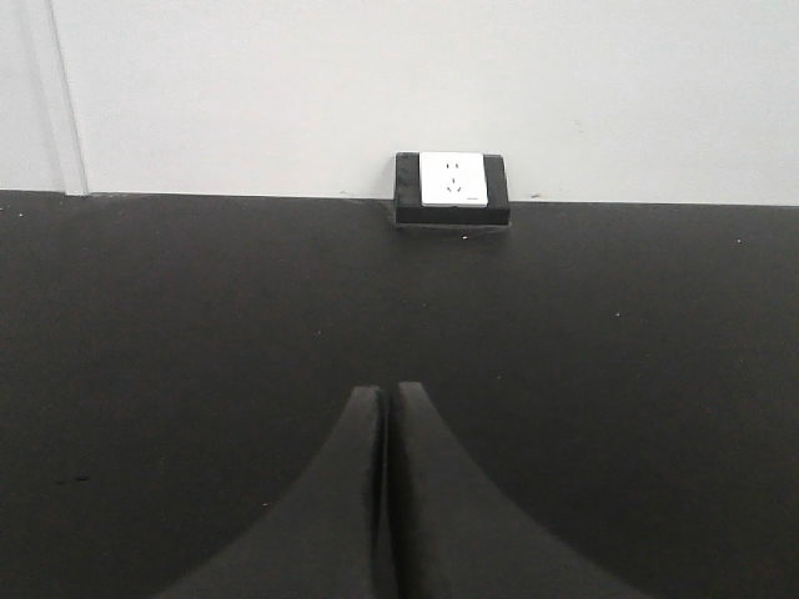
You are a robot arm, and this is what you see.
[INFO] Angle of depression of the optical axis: 30°
